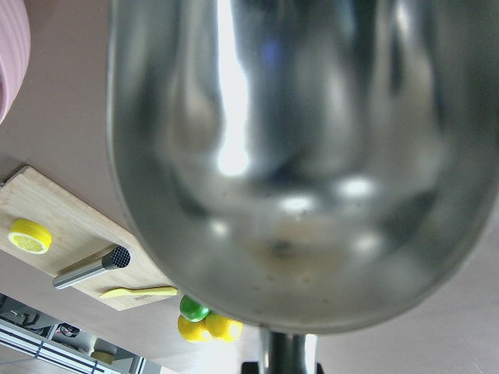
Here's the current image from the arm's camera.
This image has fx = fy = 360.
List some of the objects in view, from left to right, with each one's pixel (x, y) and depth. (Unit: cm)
1. pink ribbed cup: [15, 39], 25.3 cm
2. yellow lemon: [29, 236], 52.6 cm
3. wooden cutting board: [81, 234], 54.1 cm
4. metal muddler: [118, 257], 54.0 cm
5. yellow plastic knife: [167, 291], 62.7 cm
6. yellow lemon: [192, 332], 67.2 cm
7. green lime: [192, 311], 62.6 cm
8. yellow lemon: [221, 327], 64.1 cm

